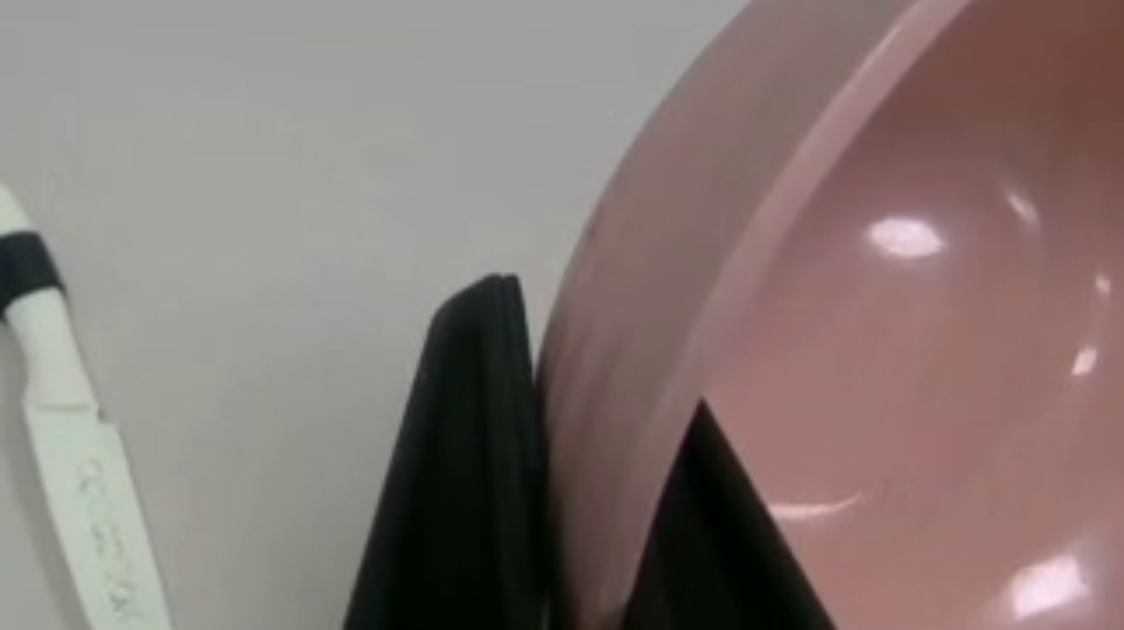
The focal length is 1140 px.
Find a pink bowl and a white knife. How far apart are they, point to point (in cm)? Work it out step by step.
Pink bowl: pixel (1087, 232), depth ≈ 15.8 cm
White knife: pixel (68, 428), depth ≈ 36.5 cm
Gap across the image ≈ 21.6 cm
Depth gap = 36.5 − 15.8 = 20.7 cm
Distance = √(gap across the image² + depth gap²) = √(21.6² + 20.7²) = 29.9 cm
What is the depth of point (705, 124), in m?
0.091
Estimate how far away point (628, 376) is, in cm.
8.2
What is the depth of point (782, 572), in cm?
8.1
